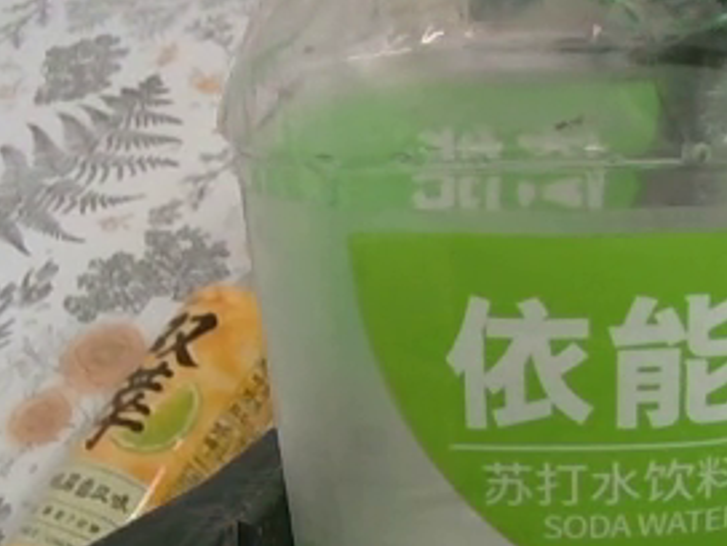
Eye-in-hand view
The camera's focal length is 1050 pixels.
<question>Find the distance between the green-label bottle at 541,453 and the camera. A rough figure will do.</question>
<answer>Relative to the camera, the green-label bottle at 541,453 sits at a depth of 4 inches.</answer>
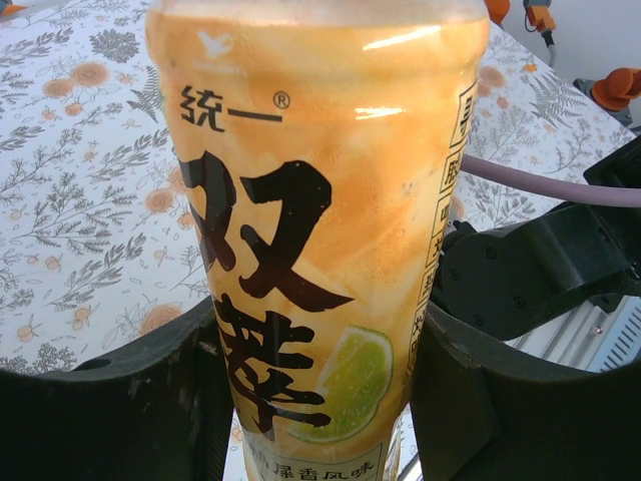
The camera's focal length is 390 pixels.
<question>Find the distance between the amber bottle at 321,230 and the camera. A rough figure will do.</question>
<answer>Relative to the camera, the amber bottle at 321,230 sits at a depth of 3 inches.</answer>
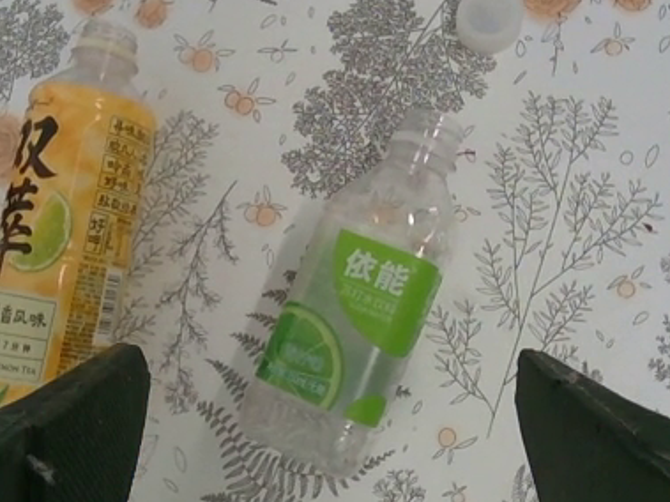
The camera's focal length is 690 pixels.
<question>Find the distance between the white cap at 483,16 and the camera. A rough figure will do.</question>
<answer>Relative to the camera, the white cap at 483,16 sits at a depth of 14 inches.</answer>
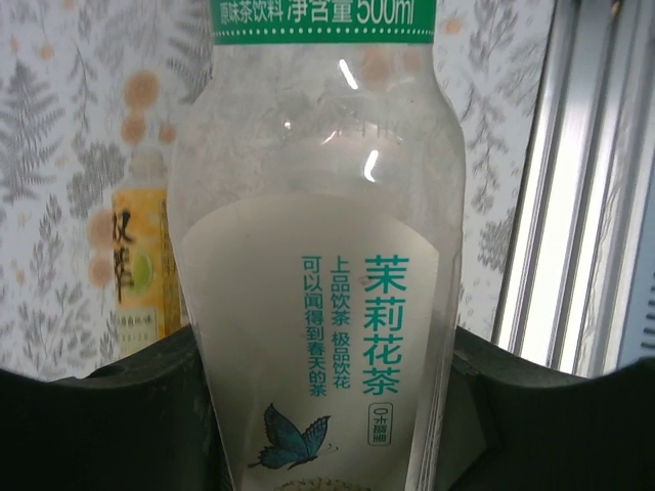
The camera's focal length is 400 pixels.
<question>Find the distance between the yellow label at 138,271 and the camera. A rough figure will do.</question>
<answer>Relative to the camera, the yellow label at 138,271 sits at a depth of 13 inches.</answer>
